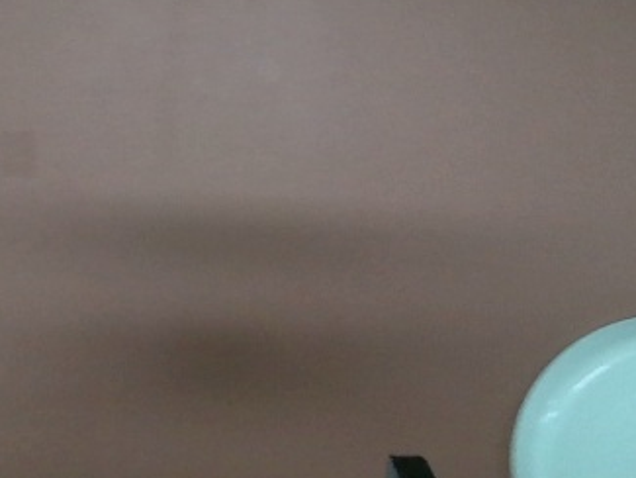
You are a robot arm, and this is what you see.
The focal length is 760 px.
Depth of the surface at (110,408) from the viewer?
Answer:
approximately 48.3 cm
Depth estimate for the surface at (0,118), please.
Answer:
approximately 44.8 cm
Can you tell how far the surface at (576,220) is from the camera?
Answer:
approximately 49.4 cm
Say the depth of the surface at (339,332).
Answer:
approximately 49.0 cm
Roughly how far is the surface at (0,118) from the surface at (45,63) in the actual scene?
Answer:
approximately 4.5 cm
